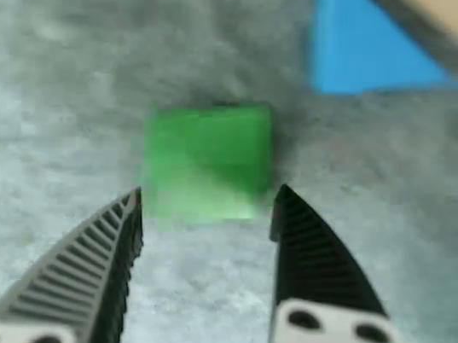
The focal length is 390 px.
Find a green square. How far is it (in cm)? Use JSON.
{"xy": [206, 167], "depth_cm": 11.6}
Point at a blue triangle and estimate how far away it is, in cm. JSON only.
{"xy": [364, 52], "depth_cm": 10.2}
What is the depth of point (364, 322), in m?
0.072
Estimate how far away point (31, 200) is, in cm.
13.8
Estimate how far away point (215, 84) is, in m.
0.117
